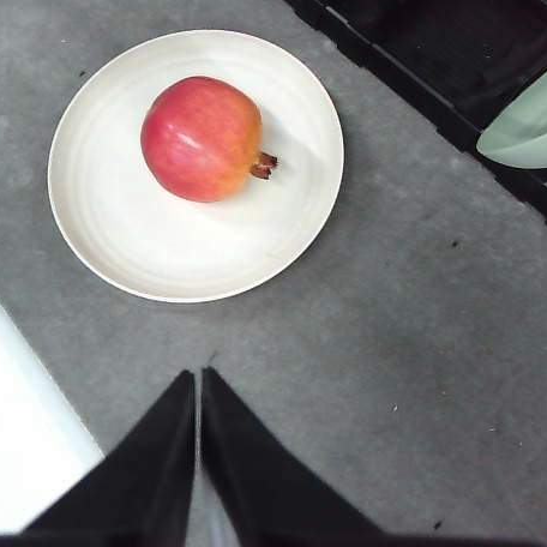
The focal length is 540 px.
[request] Could a parallel gripper set to 5 cm close around the pomegranate at (204,137)?
[reply] No
[request] Compare the depth of the black rack at (426,55) and the grey counter at (402,368); which is closer to the camera?
[reply] grey counter
[request] Checking: how far is the pomegranate at (204,137) from my camera right now (centimeters)? Leave out the unit.
[reply] 31.2
[request] How far does the camera sit from the white plate at (151,241) (centimeters)? Leave out the unit.
[reply] 37.6
